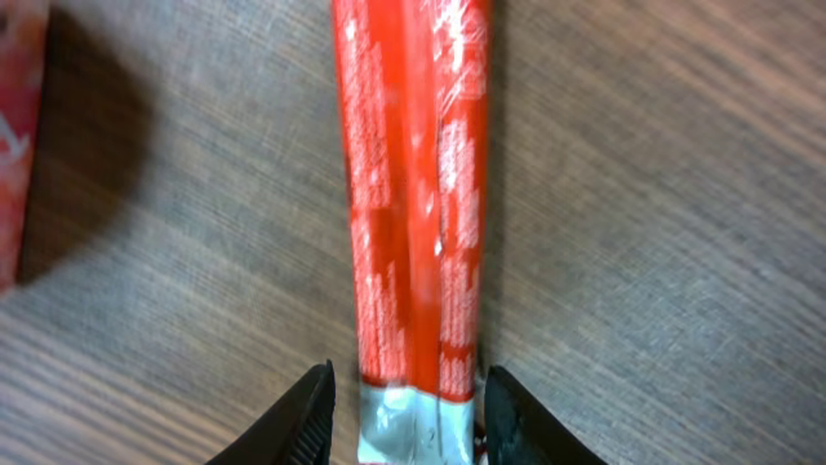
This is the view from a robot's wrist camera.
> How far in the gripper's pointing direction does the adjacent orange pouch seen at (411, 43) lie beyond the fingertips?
0.3 in
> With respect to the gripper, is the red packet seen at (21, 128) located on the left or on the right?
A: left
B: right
A
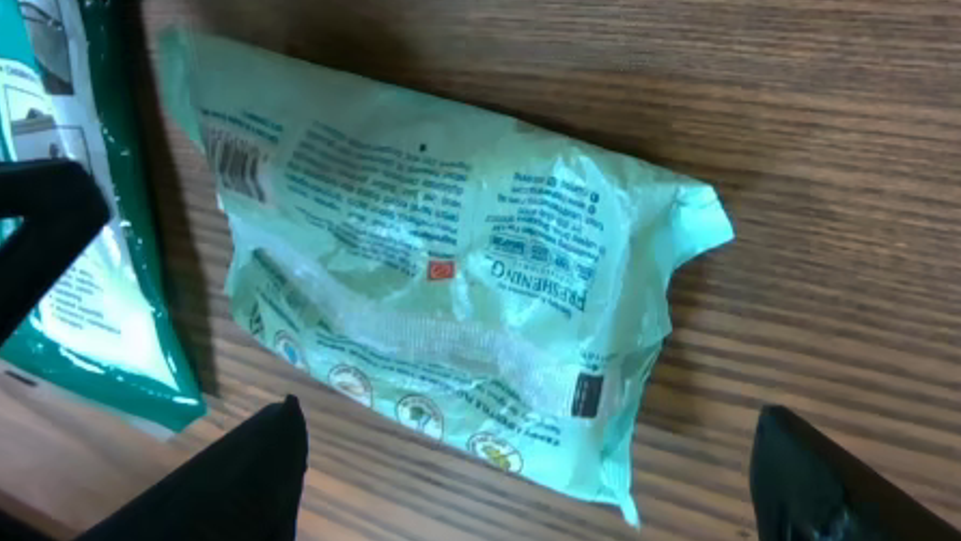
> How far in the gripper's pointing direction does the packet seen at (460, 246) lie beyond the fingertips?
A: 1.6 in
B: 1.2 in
A
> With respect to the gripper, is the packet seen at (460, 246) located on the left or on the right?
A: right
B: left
B
